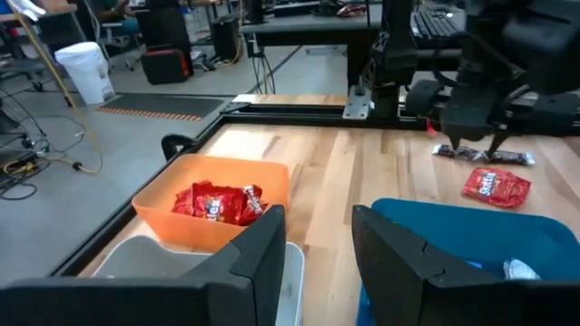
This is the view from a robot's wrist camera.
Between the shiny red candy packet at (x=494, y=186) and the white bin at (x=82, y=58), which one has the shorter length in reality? The shiny red candy packet.
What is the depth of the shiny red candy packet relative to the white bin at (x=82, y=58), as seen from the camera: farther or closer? Closer.
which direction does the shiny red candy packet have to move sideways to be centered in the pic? Left.
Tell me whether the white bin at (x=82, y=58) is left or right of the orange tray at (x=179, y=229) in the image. Left.
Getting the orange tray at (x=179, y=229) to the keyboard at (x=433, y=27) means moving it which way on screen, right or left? Right.
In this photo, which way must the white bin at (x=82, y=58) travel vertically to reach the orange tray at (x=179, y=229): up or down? Down.
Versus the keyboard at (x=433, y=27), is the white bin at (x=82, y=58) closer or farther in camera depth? Farther.
